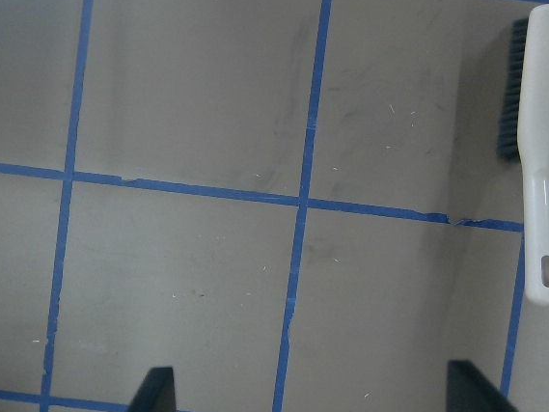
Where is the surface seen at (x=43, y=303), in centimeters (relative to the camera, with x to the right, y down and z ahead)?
(-24.1, 10.2, 46.6)

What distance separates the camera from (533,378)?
47.2cm

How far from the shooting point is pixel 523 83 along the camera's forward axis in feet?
1.379

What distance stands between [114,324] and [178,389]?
0.096m

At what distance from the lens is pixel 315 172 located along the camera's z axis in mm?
465

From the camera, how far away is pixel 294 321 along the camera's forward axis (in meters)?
0.468

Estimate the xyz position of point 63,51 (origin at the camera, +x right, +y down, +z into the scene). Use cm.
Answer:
(-21.6, -15.8, 45.9)

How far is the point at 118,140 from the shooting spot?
0.462 metres

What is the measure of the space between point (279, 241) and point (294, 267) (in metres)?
0.032

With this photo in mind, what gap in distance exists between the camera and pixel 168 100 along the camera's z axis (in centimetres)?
46.2

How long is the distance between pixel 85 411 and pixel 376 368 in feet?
1.023

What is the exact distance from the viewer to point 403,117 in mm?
464

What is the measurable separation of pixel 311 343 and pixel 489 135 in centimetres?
28.6

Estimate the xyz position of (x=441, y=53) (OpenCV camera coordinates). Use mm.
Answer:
(172, -157, 463)

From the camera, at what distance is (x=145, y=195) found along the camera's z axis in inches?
18.27

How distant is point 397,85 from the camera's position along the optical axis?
18.25 inches

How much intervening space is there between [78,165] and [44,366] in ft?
0.704

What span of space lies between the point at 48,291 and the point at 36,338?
2.02 inches
